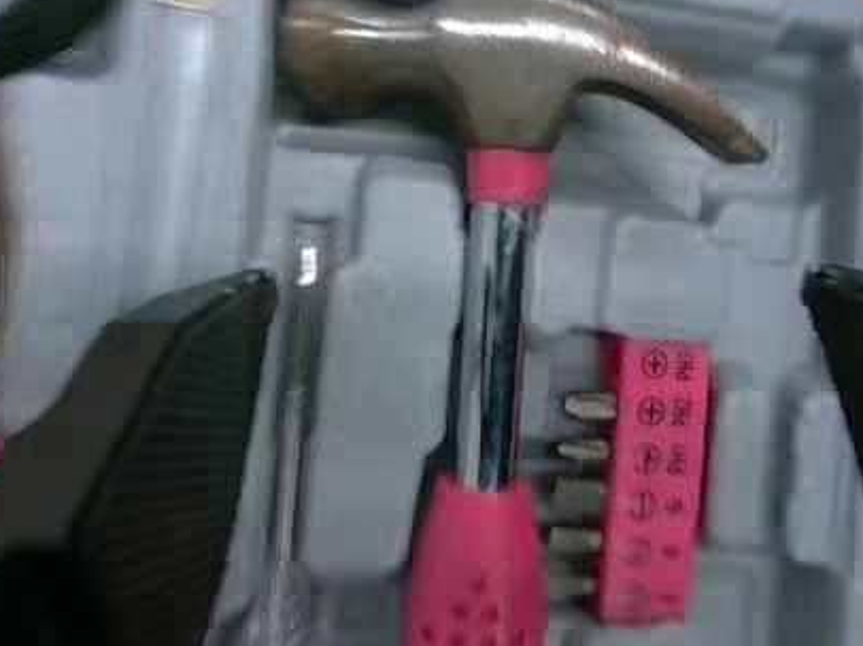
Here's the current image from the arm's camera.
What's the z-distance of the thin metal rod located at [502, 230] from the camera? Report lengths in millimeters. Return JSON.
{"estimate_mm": 134}
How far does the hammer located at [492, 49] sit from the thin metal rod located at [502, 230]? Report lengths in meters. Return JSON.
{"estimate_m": 0.029}
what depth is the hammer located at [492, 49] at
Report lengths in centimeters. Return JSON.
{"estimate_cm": 12.7}
